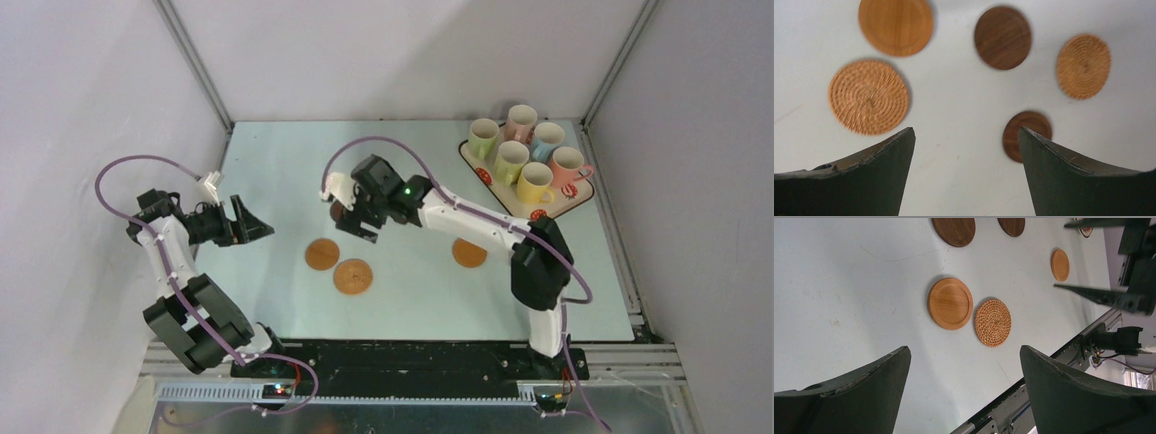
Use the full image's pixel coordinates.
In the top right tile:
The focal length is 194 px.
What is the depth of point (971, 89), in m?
0.286
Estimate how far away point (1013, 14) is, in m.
0.277
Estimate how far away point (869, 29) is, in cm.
23.8
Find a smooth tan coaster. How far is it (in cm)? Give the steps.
Pixel: (895, 25)
Edges: (860, 28), (933, 28)
Apparent size = 933 - 860 = 73 px
Real size ≈ 8.8 cm
Distance = focal length * real size / apparent size = 194 * 8.8 / 73 = 23.4 cm
